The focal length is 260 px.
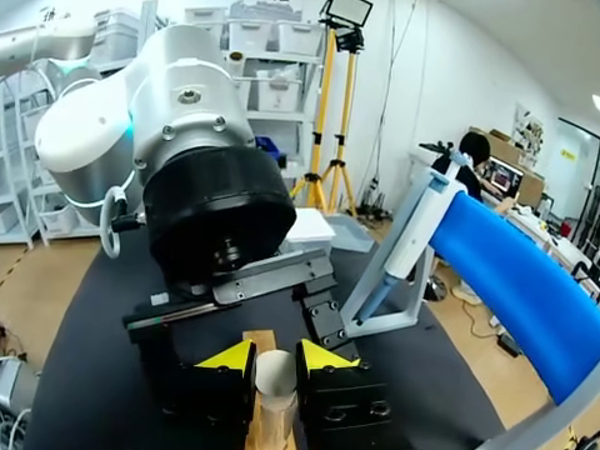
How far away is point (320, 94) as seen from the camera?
5.067ft

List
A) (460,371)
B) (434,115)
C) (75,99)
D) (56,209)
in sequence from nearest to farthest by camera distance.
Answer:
(75,99) → (460,371) → (56,209) → (434,115)

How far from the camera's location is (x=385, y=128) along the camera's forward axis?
94.99 inches

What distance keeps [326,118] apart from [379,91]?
615mm

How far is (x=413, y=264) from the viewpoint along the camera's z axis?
266 mm

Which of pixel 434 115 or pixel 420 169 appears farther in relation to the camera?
pixel 434 115

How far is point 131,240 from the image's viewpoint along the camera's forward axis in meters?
0.54

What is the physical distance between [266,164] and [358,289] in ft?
0.94

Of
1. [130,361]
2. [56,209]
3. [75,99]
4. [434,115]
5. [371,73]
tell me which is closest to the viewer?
[75,99]

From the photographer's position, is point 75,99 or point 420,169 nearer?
point 75,99

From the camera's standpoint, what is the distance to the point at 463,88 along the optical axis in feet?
7.77

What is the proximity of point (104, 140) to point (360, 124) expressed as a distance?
2.45m

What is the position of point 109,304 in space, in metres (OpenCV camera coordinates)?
(-0.338, 0.136, 0.365)

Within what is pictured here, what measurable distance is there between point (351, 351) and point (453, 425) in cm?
28.6

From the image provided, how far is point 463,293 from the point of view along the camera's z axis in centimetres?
164.2

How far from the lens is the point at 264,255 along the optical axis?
0.474 ft

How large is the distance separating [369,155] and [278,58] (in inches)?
54.27

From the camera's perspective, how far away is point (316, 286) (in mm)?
158

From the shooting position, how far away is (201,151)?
3.74 inches

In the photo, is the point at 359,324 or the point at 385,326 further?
the point at 385,326

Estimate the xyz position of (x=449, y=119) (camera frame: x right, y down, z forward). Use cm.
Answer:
(173.4, -124.1, 252.2)

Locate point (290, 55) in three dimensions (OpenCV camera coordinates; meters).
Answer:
(-0.037, -1.102, 1.458)

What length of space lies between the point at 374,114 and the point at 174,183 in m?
2.57
